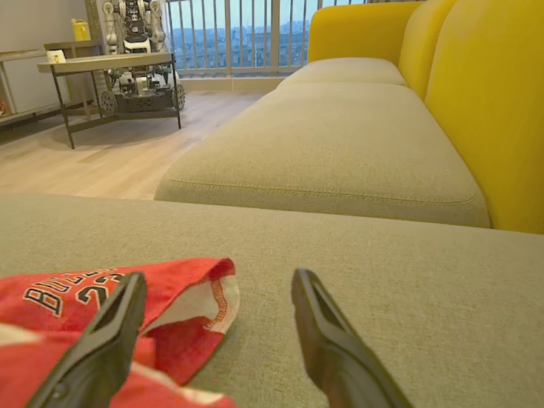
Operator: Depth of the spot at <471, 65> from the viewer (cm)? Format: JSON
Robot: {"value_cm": 92.6}
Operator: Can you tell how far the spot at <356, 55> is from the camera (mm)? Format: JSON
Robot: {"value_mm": 2773}
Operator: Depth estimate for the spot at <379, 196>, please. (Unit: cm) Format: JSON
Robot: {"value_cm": 59.5}
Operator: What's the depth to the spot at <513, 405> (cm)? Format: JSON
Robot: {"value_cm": 19.8}
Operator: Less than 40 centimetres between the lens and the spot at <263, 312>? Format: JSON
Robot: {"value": true}
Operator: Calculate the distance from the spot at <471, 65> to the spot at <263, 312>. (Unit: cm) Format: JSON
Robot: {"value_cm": 89.1}
